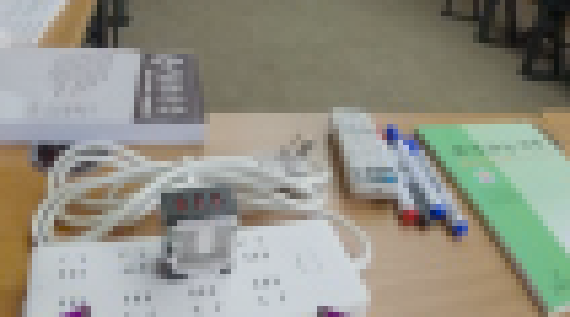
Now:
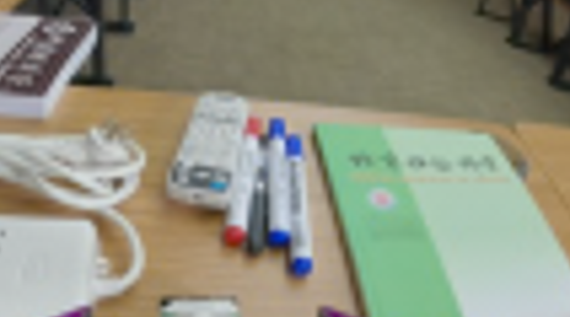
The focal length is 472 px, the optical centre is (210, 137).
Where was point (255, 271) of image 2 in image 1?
[427, 239]
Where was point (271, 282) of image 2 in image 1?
[444, 245]
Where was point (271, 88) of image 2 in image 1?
[270, 106]
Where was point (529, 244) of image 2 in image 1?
out of view
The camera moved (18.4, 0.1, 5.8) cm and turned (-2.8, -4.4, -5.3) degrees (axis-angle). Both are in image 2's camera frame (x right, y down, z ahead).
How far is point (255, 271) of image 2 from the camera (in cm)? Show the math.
Match in image 1: (427, 239)
Lens distortion: too large to triangulate
Depth ≈ 30.6 cm
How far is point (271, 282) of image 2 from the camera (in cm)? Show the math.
Match in image 1: (444, 245)
Lens distortion: too large to triangulate
Depth ≈ 30.0 cm
